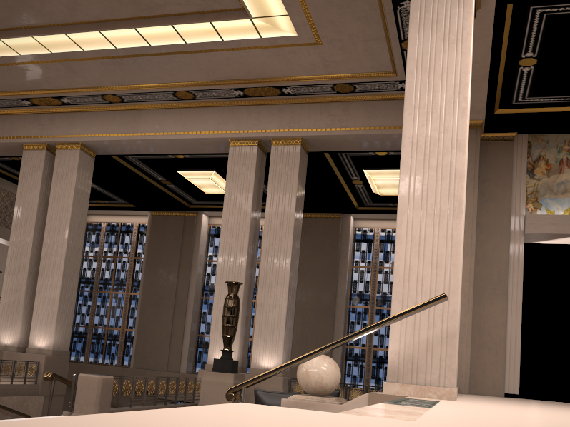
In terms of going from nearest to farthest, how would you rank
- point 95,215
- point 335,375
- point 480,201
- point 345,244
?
1. point 335,375
2. point 480,201
3. point 345,244
4. point 95,215

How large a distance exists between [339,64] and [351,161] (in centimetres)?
364

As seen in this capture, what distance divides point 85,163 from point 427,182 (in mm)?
11607

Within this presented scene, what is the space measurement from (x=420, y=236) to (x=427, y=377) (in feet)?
4.90

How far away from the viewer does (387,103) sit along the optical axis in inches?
553

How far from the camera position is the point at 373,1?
35.9 feet

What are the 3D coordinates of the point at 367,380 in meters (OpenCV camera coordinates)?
(2.67, 5.37, 19.86)

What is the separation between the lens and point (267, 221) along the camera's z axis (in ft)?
46.9

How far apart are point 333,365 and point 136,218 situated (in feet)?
58.4

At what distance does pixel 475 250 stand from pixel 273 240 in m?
4.32

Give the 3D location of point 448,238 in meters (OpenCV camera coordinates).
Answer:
(1.73, 0.27, 6.72)

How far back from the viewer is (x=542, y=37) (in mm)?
10071

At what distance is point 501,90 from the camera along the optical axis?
1186cm

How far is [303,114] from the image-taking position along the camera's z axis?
1454cm

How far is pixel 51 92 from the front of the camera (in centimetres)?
1553

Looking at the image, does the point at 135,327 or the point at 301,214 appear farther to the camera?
the point at 135,327

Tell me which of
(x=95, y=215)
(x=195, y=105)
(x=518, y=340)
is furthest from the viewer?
(x=95, y=215)

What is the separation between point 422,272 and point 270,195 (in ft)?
26.2

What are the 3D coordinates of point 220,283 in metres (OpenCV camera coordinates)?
(-1.46, 1.60, 14.19)

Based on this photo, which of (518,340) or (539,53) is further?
(518,340)

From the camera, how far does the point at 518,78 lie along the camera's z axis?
37.4 ft

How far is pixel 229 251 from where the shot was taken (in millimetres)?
14347

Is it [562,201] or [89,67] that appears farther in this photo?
[89,67]
